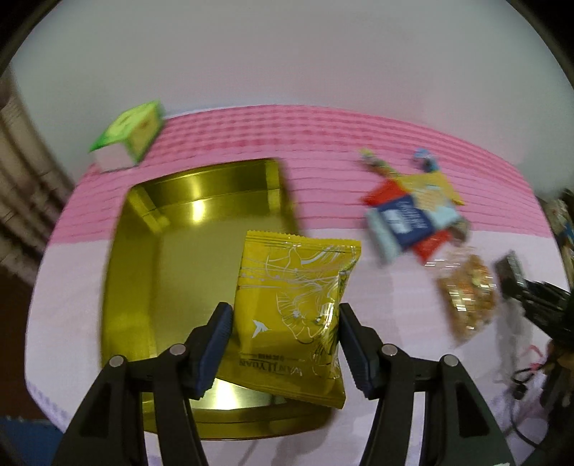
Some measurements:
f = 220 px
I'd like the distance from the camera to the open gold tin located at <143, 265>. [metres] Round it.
~0.20m
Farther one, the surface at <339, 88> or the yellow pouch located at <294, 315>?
the surface at <339, 88>
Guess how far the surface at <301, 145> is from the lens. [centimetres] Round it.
~30cm
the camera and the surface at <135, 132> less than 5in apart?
no
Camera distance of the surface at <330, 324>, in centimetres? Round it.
~10cm
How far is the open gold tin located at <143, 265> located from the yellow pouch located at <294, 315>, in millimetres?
~187mm
